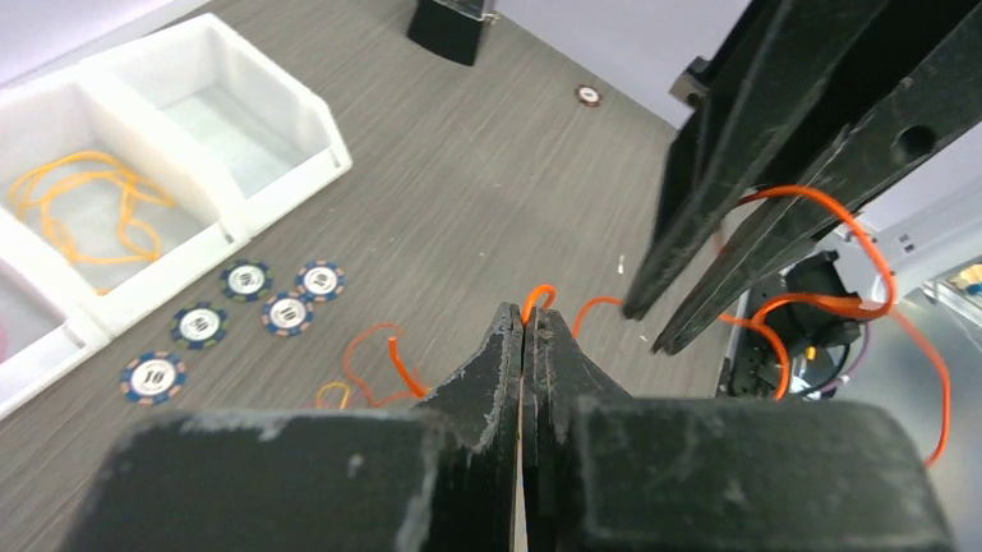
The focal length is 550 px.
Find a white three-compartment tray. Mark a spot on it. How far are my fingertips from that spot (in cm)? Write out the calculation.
Where the fingertips would meet: pixel (529, 315), depth ≈ 14.9 cm
White three-compartment tray: pixel (181, 104), depth ≈ 53.2 cm
Ahead = object depth − fingertip depth = 53.2 − 14.9 = 38.3 cm
Right of the fingertips ≈ -34.6 cm
Down from the fingertips ≈ -15.7 cm
Total distance = √(ahead² + right² + down²) = √(38.3² + (-34.6)² + (-15.7)²) = 53.9 cm
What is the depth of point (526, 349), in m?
0.110
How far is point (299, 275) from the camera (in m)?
0.490
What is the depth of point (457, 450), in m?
0.040
